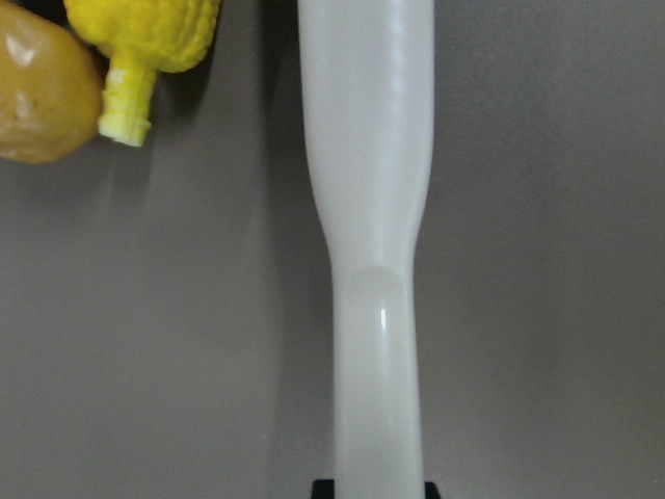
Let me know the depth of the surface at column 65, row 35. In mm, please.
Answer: 166 mm
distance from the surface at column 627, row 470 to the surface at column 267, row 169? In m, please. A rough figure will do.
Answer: 0.20 m
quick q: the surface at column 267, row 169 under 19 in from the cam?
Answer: yes
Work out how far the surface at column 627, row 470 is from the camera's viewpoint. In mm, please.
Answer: 202 mm
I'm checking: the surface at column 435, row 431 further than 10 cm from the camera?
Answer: yes
